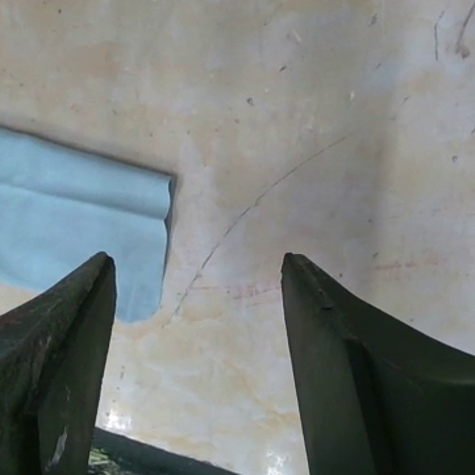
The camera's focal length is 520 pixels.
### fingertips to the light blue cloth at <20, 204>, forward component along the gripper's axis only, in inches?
2.6 inches

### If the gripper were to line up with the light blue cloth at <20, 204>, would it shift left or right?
left

